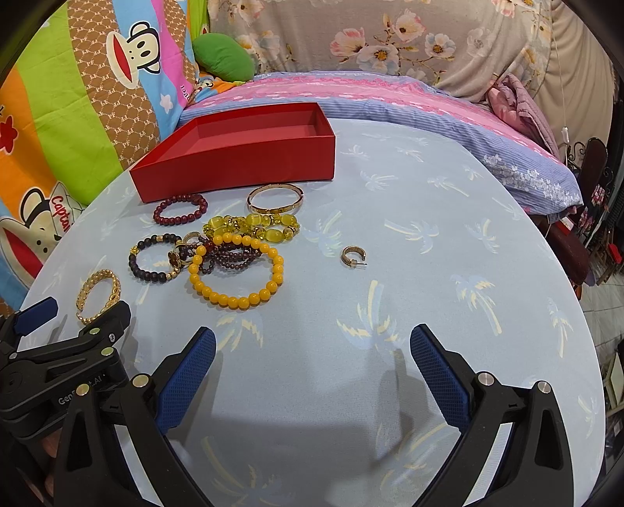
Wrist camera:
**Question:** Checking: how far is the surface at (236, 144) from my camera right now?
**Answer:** 20.9 cm

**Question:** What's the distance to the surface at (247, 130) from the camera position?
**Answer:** 40.0 cm

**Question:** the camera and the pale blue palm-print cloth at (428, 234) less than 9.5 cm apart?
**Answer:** no

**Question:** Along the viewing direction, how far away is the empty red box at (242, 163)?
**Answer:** 22.5 cm

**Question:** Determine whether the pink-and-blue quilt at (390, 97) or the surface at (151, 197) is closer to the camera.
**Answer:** the surface at (151, 197)

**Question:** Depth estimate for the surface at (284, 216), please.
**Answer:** 20.3 cm

